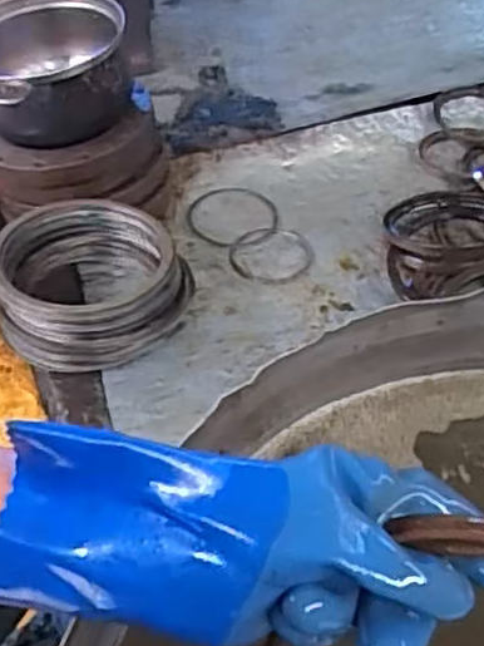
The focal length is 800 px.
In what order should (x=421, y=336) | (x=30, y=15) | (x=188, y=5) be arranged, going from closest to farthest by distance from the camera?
(x=421, y=336)
(x=30, y=15)
(x=188, y=5)

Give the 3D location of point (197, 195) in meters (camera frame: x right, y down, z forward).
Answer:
(-0.064, -0.187, 1.160)

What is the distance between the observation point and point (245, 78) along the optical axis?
1450mm

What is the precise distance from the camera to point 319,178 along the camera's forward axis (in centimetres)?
119.1

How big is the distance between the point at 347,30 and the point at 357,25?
29 mm

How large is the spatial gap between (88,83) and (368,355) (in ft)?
1.92

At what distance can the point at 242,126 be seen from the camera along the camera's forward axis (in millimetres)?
1269

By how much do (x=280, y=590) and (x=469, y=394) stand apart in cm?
29.6

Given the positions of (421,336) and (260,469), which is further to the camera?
(421,336)

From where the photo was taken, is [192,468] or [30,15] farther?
[30,15]

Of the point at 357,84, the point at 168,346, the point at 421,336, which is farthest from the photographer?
the point at 357,84

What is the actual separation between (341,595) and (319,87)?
3.977 feet

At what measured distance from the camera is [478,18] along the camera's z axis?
1.65 m

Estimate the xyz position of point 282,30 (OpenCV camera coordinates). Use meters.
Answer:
(0.083, -0.592, 1.580)

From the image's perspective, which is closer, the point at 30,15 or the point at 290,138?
the point at 30,15

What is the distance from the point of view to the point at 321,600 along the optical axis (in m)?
0.34

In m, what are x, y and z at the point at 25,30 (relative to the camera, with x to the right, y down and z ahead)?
(-0.295, -0.400, 1.079)

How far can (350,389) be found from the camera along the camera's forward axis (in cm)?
57.0

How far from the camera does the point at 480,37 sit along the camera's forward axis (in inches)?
62.29

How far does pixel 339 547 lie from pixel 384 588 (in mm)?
24

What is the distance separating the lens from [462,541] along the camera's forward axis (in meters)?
0.35

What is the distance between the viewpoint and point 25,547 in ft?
1.09

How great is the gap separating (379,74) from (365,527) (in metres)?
1.26
